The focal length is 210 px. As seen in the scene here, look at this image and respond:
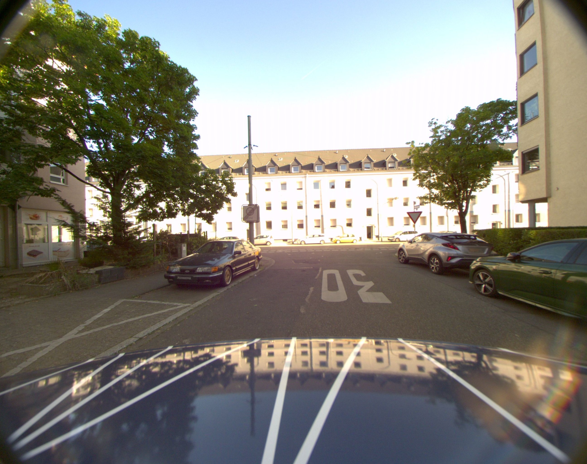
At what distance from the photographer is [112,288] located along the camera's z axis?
257 inches

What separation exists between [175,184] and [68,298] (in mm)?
5791

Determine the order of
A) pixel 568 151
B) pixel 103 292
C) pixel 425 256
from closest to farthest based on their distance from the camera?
1. pixel 103 292
2. pixel 425 256
3. pixel 568 151

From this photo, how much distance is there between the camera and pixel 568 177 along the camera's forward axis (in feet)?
31.1

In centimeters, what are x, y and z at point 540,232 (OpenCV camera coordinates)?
(1021, -6, 856)

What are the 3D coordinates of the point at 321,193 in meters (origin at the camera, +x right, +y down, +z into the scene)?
(4.17, -6.48, 32.68)

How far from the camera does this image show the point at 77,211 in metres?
13.2

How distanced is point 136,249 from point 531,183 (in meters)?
19.0

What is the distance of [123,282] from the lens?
23.1 feet

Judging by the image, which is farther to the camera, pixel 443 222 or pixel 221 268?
pixel 443 222

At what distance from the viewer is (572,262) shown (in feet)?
10.8

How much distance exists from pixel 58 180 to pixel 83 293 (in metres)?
11.6

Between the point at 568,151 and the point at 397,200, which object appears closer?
the point at 568,151

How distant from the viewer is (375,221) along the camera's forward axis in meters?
32.5

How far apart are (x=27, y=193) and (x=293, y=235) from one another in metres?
26.5

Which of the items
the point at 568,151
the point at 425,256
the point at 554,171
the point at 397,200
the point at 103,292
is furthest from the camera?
the point at 397,200

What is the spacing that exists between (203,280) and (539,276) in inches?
279

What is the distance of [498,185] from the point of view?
105 feet

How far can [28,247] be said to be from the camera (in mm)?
11051

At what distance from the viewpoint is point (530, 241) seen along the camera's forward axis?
809cm

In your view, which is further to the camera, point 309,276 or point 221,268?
point 309,276

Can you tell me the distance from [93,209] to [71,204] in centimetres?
880

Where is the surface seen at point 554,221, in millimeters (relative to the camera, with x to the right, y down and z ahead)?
(12754, -630, 10126)
